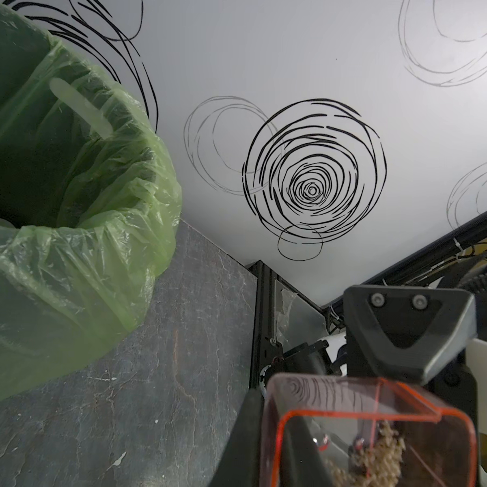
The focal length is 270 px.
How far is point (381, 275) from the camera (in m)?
0.772
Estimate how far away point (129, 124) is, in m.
0.241
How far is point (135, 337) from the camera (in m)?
0.401
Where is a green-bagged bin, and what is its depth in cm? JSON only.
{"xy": [15, 136], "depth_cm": 25.5}
